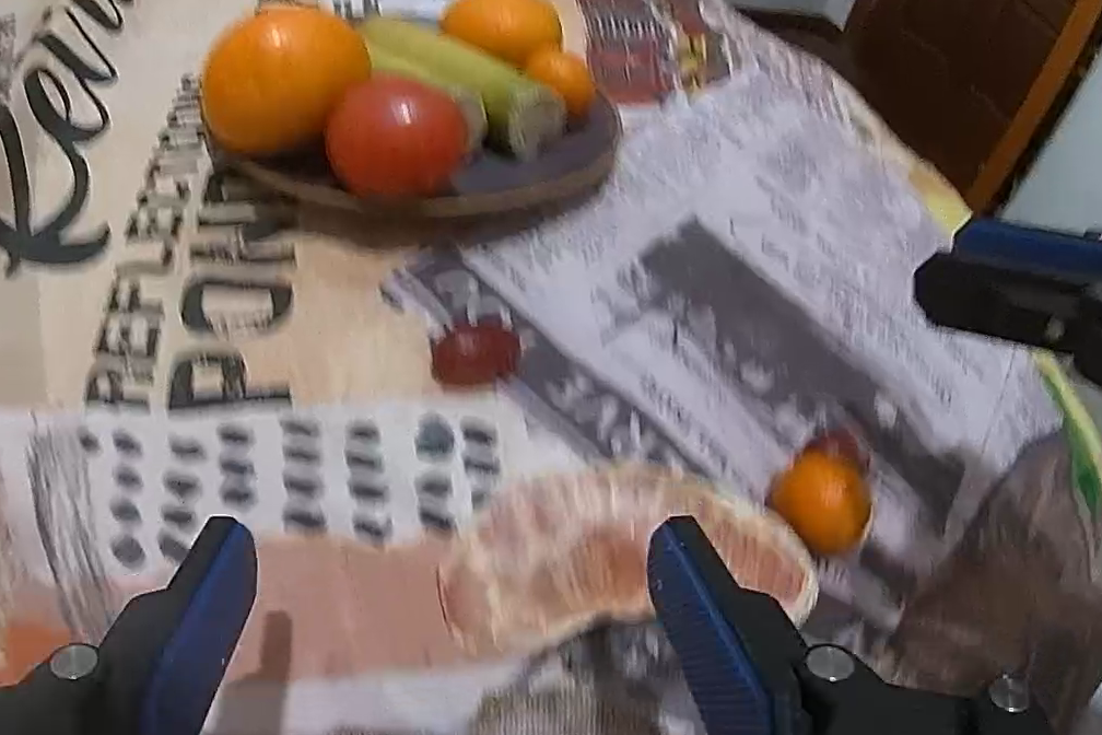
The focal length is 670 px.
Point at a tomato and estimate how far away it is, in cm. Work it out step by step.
Location: (396, 133)
Opposite edges: (326, 131), (467, 142)
Span in the image = sqrt((467 - 326)**2 + (142 - 131)**2) = 141 px
Actual span ~ 4.9 cm
Distance = focal length * actual span / span in the image = 670 * 4.9 / 141 = 23.3 cm
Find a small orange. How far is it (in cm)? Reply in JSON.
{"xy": [499, 20], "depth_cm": 30.4}
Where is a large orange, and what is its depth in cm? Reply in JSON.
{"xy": [280, 69], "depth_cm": 21.8}
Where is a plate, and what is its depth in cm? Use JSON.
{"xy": [553, 168], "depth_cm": 27.8}
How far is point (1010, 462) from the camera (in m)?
0.22
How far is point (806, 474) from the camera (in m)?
0.18
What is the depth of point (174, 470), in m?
0.19
